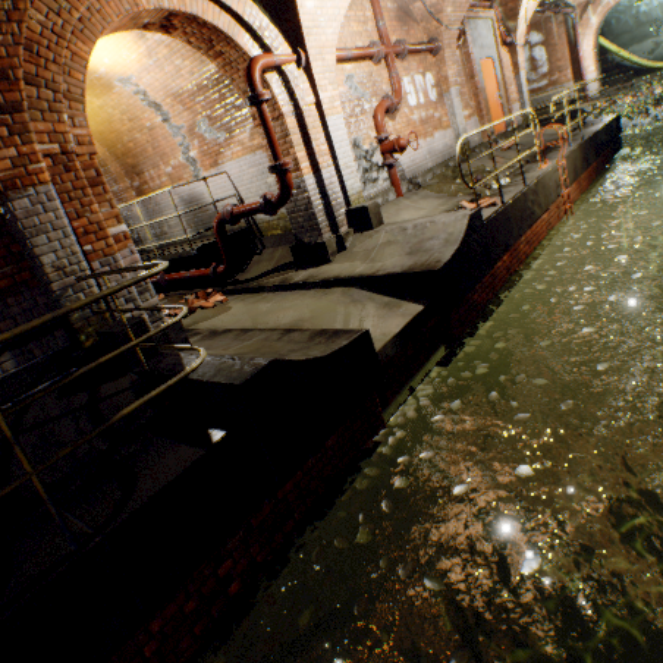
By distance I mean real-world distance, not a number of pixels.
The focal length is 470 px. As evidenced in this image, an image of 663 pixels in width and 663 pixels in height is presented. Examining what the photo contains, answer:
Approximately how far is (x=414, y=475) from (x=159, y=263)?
413cm

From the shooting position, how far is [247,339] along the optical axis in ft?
18.6

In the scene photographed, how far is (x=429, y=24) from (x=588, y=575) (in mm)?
10919

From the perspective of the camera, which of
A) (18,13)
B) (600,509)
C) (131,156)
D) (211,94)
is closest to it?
(18,13)

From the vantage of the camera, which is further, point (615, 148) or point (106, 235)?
point (615, 148)

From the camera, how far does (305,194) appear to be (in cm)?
766

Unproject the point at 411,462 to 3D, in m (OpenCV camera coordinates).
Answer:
(0.99, 1.60, 6.00)

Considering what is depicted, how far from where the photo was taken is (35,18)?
14.4ft

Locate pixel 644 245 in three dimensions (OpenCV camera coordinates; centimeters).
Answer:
(1089, -305, 1632)

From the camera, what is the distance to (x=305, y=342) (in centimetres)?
496

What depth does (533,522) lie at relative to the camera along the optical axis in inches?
300

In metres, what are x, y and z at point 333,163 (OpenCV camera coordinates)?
(0.03, -2.92, 7.87)

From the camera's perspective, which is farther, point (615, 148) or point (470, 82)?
point (615, 148)

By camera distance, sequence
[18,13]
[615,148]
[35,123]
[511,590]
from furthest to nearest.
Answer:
[615,148], [511,590], [35,123], [18,13]

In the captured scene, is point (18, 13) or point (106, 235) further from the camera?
point (106, 235)

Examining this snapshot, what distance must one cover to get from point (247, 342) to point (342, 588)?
269cm

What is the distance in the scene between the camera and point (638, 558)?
7.16 meters

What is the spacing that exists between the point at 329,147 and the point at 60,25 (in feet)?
13.9

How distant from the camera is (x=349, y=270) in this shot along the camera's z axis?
7.22 metres

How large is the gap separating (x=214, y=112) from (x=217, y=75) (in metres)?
0.83

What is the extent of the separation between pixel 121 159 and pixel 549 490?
11.7 m

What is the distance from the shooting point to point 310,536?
14.3 ft

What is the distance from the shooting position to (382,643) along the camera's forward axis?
519cm
